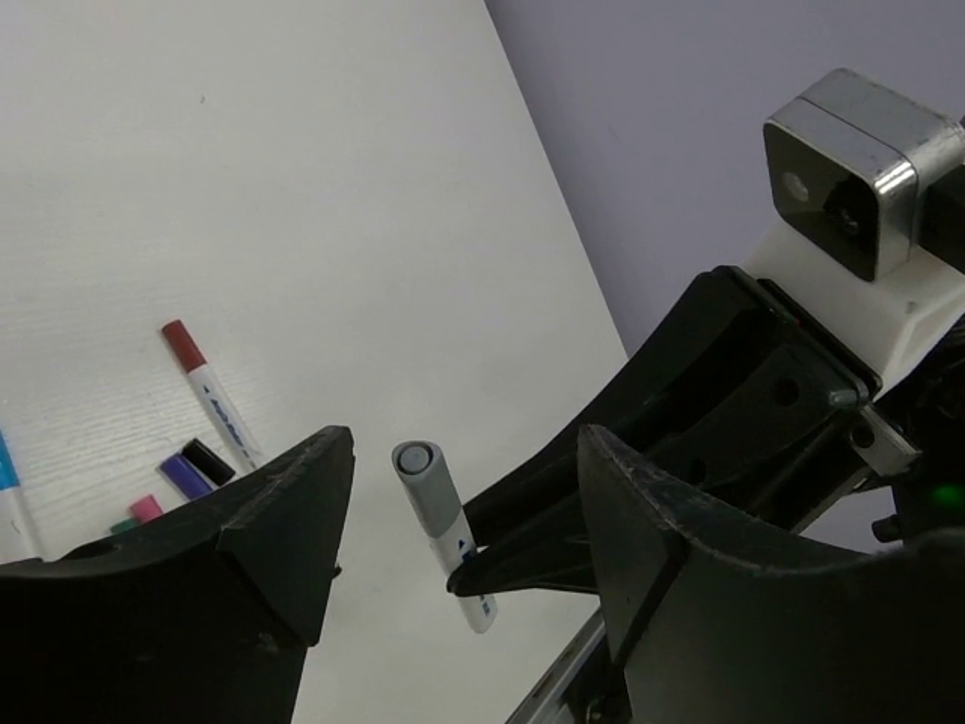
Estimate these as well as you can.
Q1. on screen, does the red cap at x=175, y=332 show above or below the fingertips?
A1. above

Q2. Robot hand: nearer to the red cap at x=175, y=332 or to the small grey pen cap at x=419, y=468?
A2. the small grey pen cap

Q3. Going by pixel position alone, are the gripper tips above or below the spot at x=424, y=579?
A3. above

